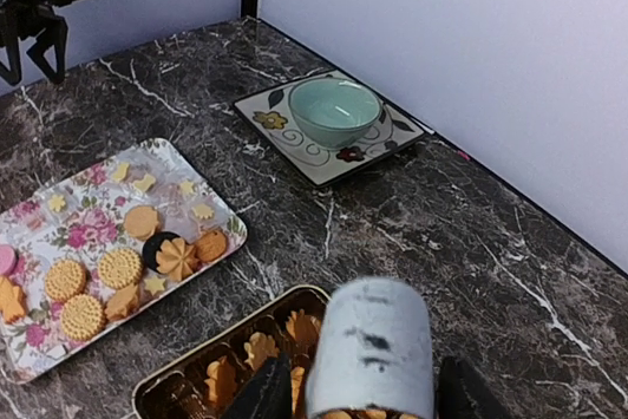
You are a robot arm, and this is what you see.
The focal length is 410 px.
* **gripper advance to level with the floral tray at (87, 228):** 24.5cm
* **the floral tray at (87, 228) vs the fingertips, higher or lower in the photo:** higher
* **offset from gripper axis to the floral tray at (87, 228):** left 30.7cm, down 13.2cm
